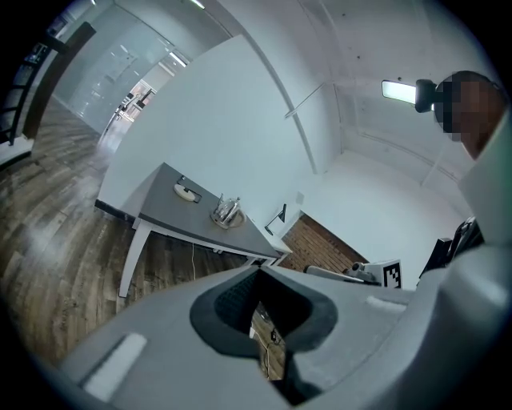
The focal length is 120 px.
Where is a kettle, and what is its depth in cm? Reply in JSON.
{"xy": [228, 215], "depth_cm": 77.6}
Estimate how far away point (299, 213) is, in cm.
222.5
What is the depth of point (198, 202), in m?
0.786
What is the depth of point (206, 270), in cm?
125.0
